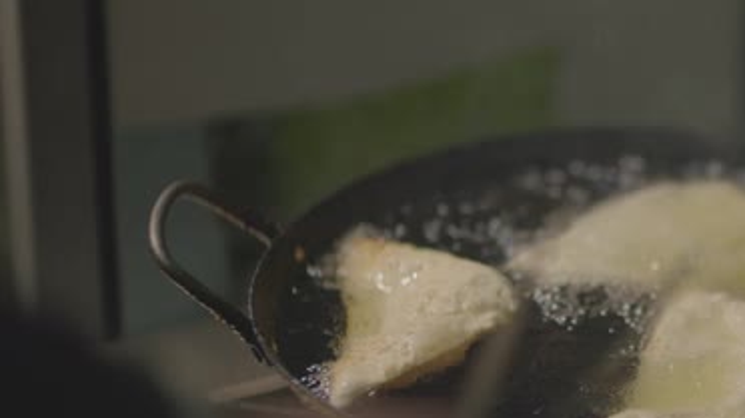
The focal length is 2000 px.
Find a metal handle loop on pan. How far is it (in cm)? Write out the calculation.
Pixel: (185, 277)
Edges: (177, 183), (265, 363)
Span in pixels = √((265 - 177)² + (363 - 183)²) = 200 px
Actual span ≈ 8.5 cm
Distance = focal length · actual span / span in pixels = 2000 · 8.5 / 200 = 85.0 cm
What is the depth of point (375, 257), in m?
0.880
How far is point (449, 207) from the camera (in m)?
0.944
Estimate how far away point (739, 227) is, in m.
0.918
